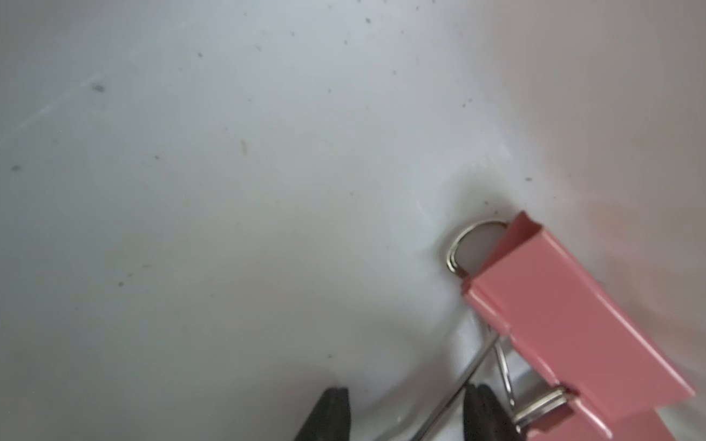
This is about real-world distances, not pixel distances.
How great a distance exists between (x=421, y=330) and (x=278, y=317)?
3.7 cm

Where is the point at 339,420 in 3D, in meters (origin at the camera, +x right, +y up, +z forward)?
(-0.002, -0.041, 0.085)

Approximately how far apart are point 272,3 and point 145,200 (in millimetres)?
50

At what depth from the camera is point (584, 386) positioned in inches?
3.24

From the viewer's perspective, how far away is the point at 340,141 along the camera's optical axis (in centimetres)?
8.8

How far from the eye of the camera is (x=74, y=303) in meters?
0.094

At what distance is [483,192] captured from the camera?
9.1 centimetres

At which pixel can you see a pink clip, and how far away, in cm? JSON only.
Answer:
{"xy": [569, 322], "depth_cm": 7.9}

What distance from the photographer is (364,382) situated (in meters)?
0.100

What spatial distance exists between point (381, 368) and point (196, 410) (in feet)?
0.151

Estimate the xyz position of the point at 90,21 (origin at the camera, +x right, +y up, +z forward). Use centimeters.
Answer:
(-5.4, 4.0, 8.3)

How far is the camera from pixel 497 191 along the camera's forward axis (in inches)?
3.60

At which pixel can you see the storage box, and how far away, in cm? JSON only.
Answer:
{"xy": [232, 142], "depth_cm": 8.8}

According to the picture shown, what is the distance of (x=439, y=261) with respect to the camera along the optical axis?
0.310 ft

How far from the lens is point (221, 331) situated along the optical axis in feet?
0.314

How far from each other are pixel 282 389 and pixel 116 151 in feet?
0.214
